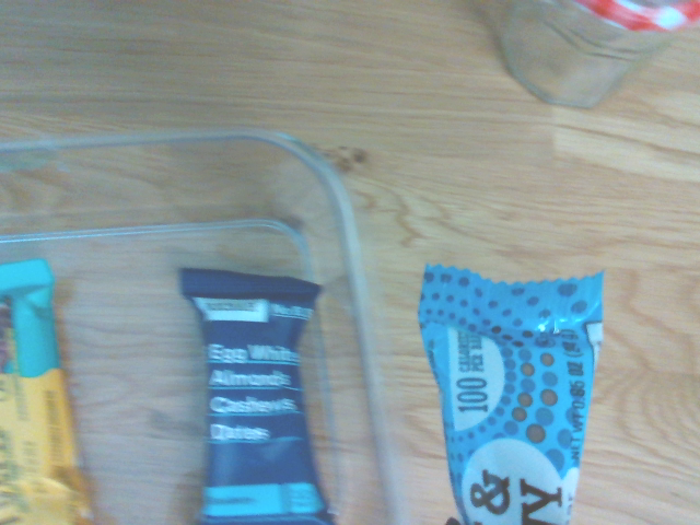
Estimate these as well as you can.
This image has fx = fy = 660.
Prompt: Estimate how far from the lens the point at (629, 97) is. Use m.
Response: 0.387m

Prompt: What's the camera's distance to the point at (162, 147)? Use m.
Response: 0.362m

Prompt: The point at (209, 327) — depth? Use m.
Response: 0.310m

